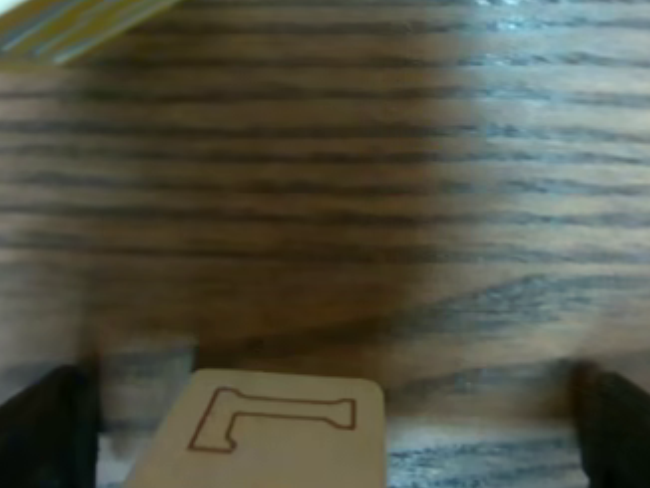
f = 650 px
**Question:** Lateral offset, tool tip to the cropped cube at pixel (264,457) (centimetres)?
**Answer:** That's 1.0 cm to the left.

